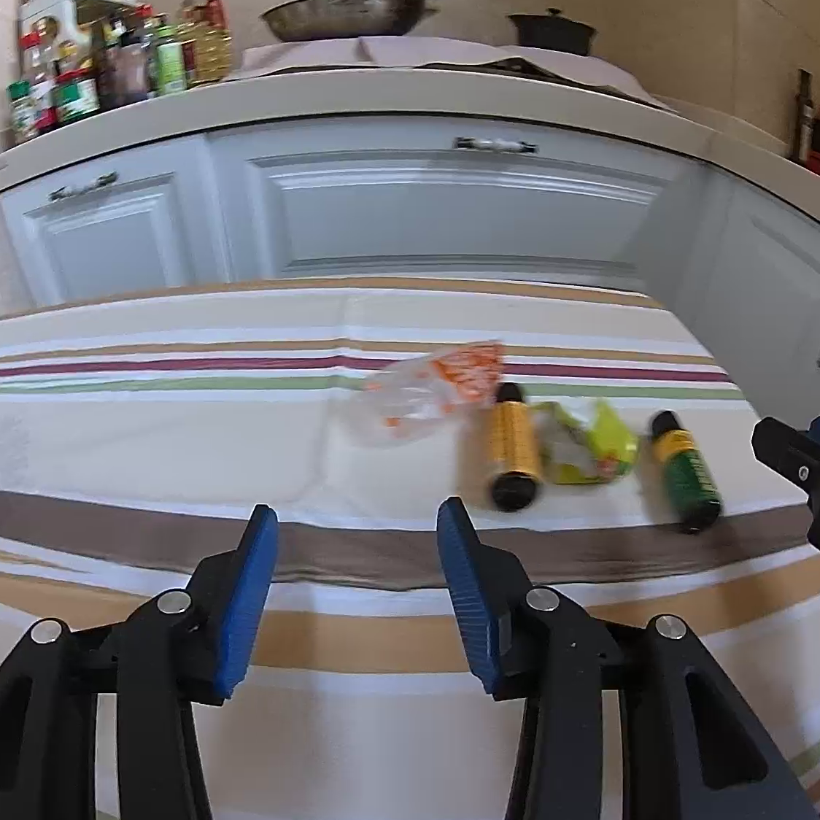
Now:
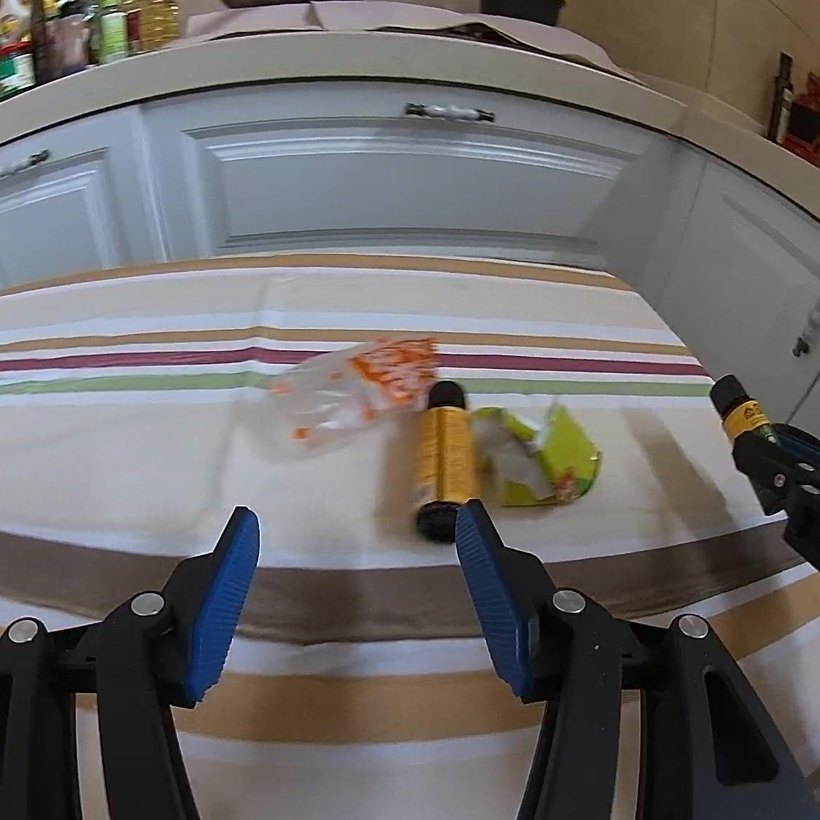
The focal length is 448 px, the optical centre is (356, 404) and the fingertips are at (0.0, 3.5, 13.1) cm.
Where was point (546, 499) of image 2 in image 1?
[593, 478]
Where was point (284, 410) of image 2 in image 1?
[375, 404]
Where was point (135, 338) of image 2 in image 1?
[227, 345]
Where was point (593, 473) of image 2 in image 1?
[632, 459]
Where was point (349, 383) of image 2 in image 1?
[431, 381]
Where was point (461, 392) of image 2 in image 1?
[520, 393]
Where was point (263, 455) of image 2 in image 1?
[357, 442]
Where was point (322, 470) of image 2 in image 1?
[410, 452]
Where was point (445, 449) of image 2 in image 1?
[511, 434]
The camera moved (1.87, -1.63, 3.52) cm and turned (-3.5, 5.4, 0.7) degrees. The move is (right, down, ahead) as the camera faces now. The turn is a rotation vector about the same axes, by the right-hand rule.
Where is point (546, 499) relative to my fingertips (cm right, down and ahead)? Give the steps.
Same point in image 1: (593, 478)
Lens distortion: significant, but it mostly cancels in the depth
Corrected for the turn = (593, 478) rotated by (3.5, -5.4, -0.7) degrees = (540, 445)
Shift in y = 445 - 499 = -54 px
Pixels from centre = 445 - 404 = 41 px
Depth = (focal length × move down - pixels from centre × move ahead) / shift = (448 × (-1.63) - 41 × 3.52) / (-54) = (-730.24 - 144.32) / (-54) = -874.56 / (-54) = 16.2 cm
Right of the camera ≈ 7.5 cm
Down from the camera ≈ 3.7 cm
Offset = (right, down, depth) - fingertips = (7.5, 3.7, 16.2) - (0.0, 3.5, 13.1) = (7.5, 0.2, 3.1) cm
Would the fingertips close on that exact spot? no
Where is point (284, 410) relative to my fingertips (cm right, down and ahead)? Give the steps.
Same point in image 1: (375, 404)
Lens distortion: small
Corrected for the turn = (375, 404) rotated by (3.5, -5.4, -0.7) degrees = (333, 377)
Shift in x = 333 - 284 = 49 px
Pixels from centre = 333 - 356 = -23 px
Depth = (focal length × move right - pixels from centre × move ahead) / shift = (448 × 1.87 - (-23) × 3.52) / 49 = (837.76 - (-80.96)) / 49 = 918.72 / 49 = 18.7 cm
Right of the camera = (x - centre x) × depth / focal length = (284 - 356) × 18.7 / 448 = -3.0 cm
Down from the camera = (y - centre y) × depth / focal length = (410 - 404) × 18.7 / 448 = 0.3 cm
Offset = (right, down, depth) - fingertips = (-3.0, 0.3, 18.7) - (0.0, 3.5, 13.1) = (-3.0, -3.2, 5.6) cm
Would the fingertips close on that exact spot? no
